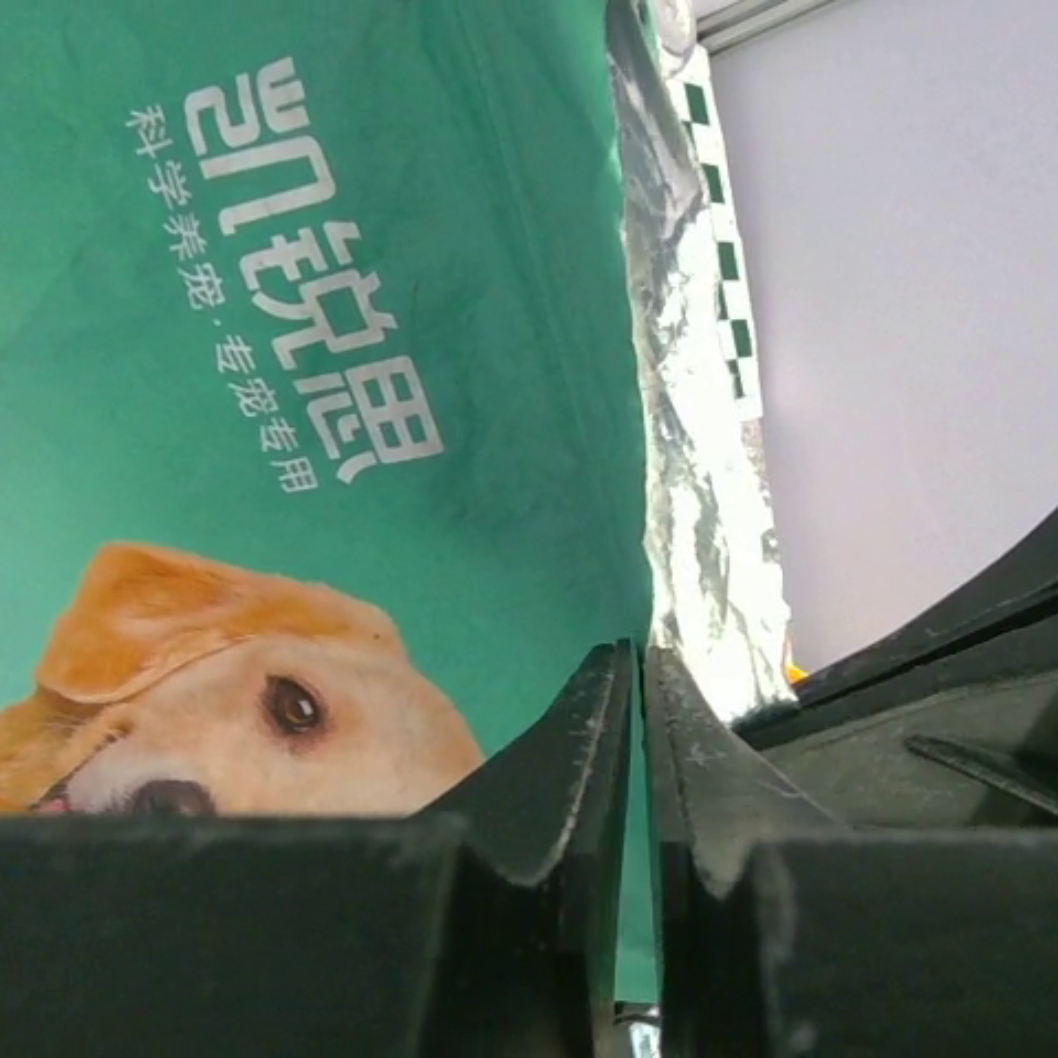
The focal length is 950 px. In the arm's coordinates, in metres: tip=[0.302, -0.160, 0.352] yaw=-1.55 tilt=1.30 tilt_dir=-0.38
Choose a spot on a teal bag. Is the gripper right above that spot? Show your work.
Teal bag: at (177, 402)
Going straight down, the gripper lands at: (492, 667)
Error right in the image ≈ -0.040 m
Error up in the image ≈ 0.046 m
Image right, in the arm's axes = (cos(yaw), sin(yaw)) = (cos(-1.55), sin(-1.55)) = (0.021, -1.000)
Image up, in the arm's axes = (-sin(yaw), cos(yaw)) = (1.000, 0.021)
Move = error right × image right + error up × image up = -0.040 × (0.021, -1.000) + 0.046 × (1.000, 0.021) = (0.045, 0.041) m
Goal = tip + move = (0.302, -0.160) + (0.045, 0.041) = (0.347, -0.119) m
Distance to move = √(0.045² + 0.041²) = 0.061 m
Lined up (within 0.02 m)? 0.061 ≥ 0.02, so no
